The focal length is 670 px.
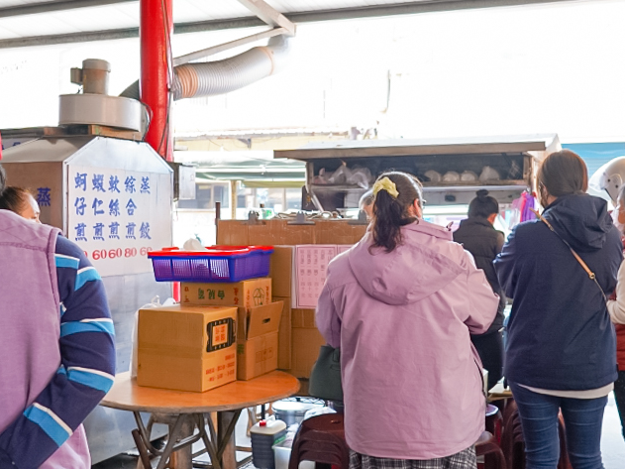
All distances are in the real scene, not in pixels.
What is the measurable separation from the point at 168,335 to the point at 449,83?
884 centimetres

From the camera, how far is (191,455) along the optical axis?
12.5 ft

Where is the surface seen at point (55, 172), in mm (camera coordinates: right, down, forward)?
(-1430, -349, 3938)

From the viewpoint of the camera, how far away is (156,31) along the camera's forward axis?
5308 millimetres

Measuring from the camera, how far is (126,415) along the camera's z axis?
4444 millimetres

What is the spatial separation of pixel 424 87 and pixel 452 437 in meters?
9.18

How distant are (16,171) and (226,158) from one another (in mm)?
4630

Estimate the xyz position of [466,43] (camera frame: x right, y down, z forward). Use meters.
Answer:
(2.48, -3.08, 10.72)

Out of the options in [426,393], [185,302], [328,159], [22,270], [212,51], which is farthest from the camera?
[212,51]

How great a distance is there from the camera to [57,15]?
24.9ft

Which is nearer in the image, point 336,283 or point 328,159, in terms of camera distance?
point 336,283

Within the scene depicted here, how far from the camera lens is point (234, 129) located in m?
10.9

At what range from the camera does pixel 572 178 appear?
2584mm

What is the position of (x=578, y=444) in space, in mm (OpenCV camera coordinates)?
(1056, 834, 2579)

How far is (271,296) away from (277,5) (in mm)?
4279

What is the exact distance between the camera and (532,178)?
14.3 ft

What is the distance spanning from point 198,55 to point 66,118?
2527 mm

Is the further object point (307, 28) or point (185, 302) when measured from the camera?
point (307, 28)

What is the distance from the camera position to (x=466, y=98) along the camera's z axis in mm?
10966

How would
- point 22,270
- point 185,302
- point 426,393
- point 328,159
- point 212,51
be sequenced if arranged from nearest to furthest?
point 22,270
point 426,393
point 185,302
point 328,159
point 212,51

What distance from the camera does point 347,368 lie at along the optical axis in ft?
8.04

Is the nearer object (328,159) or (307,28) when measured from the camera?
(328,159)

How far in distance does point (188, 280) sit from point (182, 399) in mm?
674
